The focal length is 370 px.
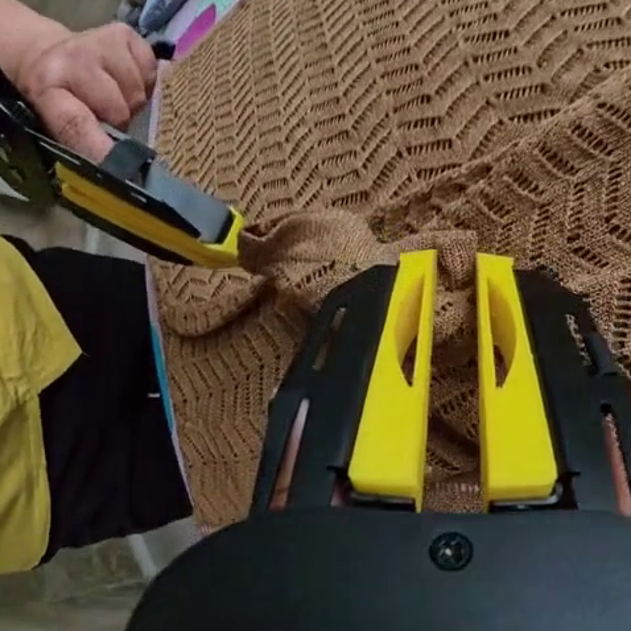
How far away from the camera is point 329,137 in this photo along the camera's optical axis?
0.700ft

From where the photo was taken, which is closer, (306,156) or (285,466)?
(285,466)

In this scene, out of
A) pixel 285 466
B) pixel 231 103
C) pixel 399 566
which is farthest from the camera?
pixel 231 103

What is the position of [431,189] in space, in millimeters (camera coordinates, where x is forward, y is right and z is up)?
(162, 52, 59)

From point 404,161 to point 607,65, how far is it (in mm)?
115

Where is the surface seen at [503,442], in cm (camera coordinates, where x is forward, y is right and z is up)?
(6.2, 3.3, -2.5)

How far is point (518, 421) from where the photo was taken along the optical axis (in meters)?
0.064

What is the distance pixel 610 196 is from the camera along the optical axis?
4.17 inches

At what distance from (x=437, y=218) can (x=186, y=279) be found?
225 mm

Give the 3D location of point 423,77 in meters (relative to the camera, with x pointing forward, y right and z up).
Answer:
(0.171, 0.051, 0.130)

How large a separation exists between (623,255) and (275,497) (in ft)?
0.455

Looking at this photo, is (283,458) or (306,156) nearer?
(283,458)

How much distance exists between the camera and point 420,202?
16.7 cm

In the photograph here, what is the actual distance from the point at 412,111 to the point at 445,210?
64mm

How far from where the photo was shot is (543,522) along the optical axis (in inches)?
1.74

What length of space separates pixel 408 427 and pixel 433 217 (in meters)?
0.121

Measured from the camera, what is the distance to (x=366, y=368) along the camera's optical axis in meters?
0.083

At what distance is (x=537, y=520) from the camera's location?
45 millimetres

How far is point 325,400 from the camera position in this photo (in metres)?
0.079

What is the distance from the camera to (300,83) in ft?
0.785

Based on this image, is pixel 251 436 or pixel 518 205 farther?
pixel 251 436

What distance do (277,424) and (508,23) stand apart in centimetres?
21.2

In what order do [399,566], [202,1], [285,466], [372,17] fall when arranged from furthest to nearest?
1. [202,1]
2. [372,17]
3. [285,466]
4. [399,566]
